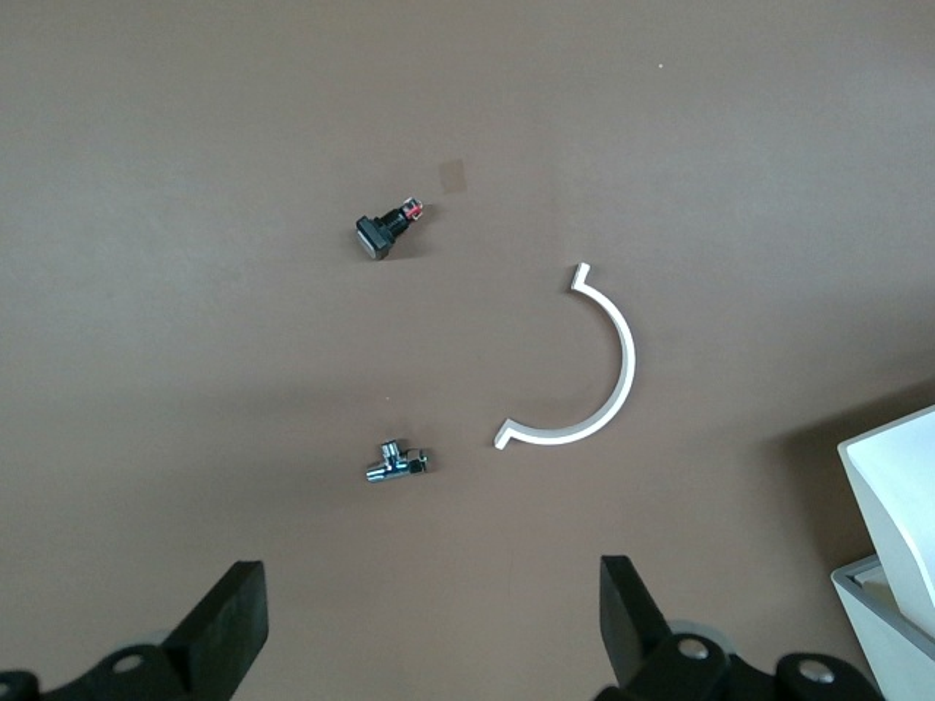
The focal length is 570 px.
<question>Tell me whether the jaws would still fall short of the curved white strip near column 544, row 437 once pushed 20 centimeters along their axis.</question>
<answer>Yep</answer>
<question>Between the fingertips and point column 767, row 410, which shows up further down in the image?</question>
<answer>The fingertips are further down in the image.</answer>
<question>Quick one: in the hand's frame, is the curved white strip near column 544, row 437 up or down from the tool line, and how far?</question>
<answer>The gripper should go 4.9 centimeters down.</answer>
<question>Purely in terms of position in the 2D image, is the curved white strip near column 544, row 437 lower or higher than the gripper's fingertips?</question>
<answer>The curved white strip near column 544, row 437 is higher in the 2D image.</answer>
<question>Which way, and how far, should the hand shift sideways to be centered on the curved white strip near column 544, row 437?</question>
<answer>About 8.0 centimeters to the right, I think.</answer>
